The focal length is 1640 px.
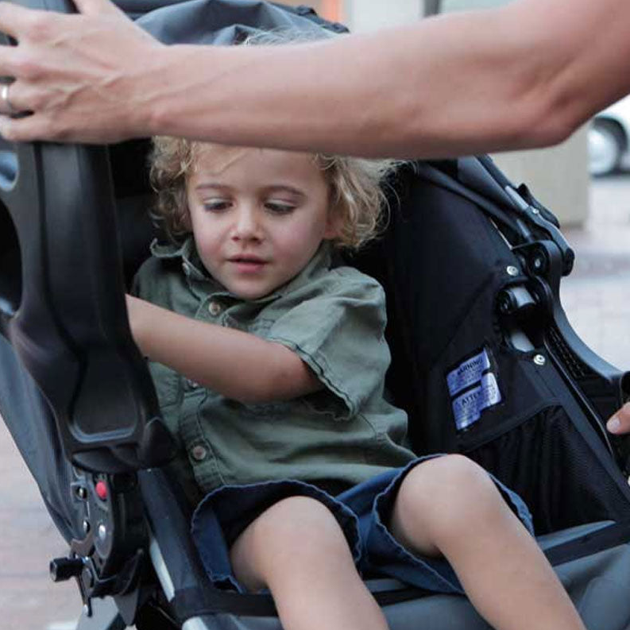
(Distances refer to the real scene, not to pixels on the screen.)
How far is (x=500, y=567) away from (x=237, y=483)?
0.47 m

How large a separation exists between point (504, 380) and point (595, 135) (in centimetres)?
1496

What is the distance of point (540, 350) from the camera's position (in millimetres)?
2846

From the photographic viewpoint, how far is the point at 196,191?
2718 mm

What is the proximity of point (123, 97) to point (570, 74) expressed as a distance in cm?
50

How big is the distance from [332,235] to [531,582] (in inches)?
30.9

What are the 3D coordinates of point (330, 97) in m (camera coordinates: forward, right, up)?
(1.81, 0.02, 0.24)

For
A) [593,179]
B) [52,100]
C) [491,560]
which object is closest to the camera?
[52,100]

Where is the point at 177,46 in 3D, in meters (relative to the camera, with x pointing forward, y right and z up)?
(1.89, -0.16, 0.31)

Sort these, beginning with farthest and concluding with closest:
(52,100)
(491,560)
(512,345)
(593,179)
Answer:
(593,179) > (512,345) > (491,560) > (52,100)

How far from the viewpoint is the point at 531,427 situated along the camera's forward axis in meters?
2.78

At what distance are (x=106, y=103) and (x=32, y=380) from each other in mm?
493

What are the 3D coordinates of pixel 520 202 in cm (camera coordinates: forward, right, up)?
(300, 38, 21)

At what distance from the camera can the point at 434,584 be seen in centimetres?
243

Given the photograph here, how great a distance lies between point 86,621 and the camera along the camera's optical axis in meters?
2.83

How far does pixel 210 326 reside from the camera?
8.15ft

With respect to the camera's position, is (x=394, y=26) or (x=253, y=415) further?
(x=253, y=415)

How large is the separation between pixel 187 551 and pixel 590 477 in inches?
29.0

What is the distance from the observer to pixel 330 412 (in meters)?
2.67

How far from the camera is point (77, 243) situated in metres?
1.92

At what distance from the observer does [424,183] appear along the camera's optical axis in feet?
10.0

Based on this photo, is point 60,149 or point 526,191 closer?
point 60,149
